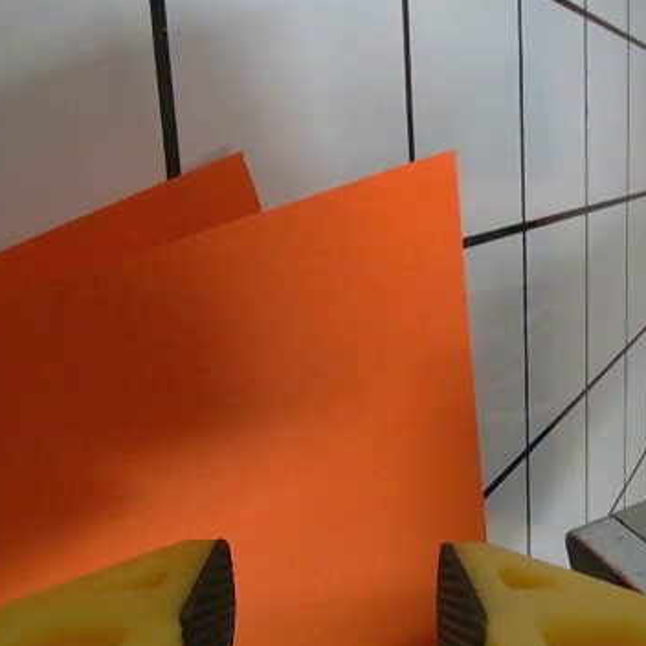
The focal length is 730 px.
- gripper aim correction toward the orange sheet at pixel (252, 382) (millimeters; count right and down as positive): [-14, -7]
- approach-axis distance from fingertips to the orange sheet at pixel (252, 382) (millimeters): 35
